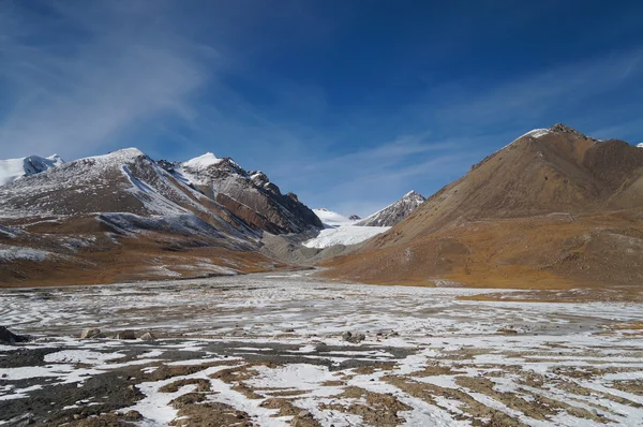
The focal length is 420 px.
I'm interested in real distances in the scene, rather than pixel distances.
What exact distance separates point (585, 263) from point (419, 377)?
2508 inches

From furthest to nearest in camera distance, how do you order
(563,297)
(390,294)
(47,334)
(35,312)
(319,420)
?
(390,294), (563,297), (35,312), (47,334), (319,420)

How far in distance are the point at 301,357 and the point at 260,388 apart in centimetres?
499

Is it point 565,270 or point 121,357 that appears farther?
point 565,270

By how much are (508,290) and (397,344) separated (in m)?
45.4

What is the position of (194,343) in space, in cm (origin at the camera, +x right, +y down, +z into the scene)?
(-653, 669, 2159)

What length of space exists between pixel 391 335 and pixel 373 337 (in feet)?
4.60

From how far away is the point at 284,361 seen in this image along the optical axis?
16.8 meters

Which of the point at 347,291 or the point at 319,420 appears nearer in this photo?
the point at 319,420

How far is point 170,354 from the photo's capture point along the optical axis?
59.9 ft

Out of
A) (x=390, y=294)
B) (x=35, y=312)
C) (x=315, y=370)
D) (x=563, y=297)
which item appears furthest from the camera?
(x=390, y=294)

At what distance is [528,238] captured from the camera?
79500 millimetres

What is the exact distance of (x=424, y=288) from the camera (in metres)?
69.7

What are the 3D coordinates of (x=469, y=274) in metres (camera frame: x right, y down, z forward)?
(26.97, 11.00, 76.38)

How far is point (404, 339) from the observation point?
23.1 metres

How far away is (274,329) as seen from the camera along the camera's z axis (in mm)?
27578

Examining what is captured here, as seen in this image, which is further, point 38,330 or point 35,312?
point 35,312

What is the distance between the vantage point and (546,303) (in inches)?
1742

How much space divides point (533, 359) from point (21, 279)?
9046 cm

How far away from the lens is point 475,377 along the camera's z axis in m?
14.0

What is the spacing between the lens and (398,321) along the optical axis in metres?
31.2

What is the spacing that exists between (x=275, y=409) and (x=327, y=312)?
2717 cm

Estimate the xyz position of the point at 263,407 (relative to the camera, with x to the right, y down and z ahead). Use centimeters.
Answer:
(-153, 506, 1098)
